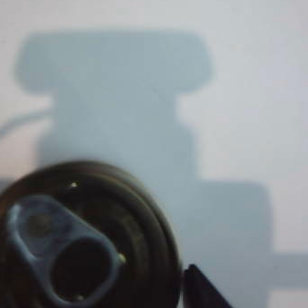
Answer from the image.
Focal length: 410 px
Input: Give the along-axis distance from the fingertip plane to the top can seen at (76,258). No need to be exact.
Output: 10 mm
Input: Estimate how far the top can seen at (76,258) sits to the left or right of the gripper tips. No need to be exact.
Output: Right 1 mm
